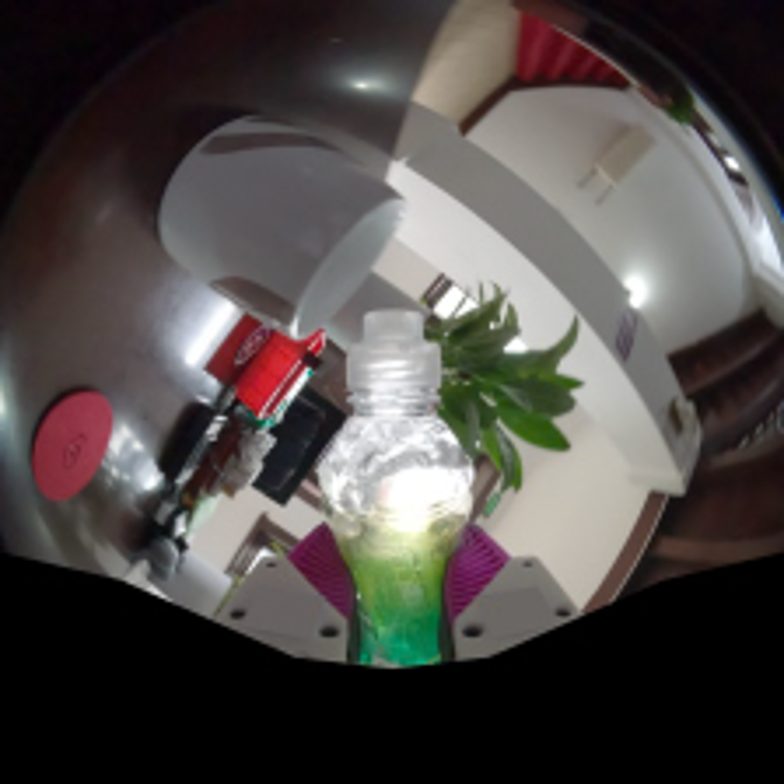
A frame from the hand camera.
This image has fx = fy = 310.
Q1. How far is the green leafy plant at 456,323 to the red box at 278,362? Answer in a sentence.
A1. A string stretched from the green leafy plant at 456,323 to the red box at 278,362 would measure 35.3 cm.

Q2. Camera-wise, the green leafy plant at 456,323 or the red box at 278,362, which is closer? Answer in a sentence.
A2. Between the green leafy plant at 456,323 and the red box at 278,362, the one more in the foreground is the red box.

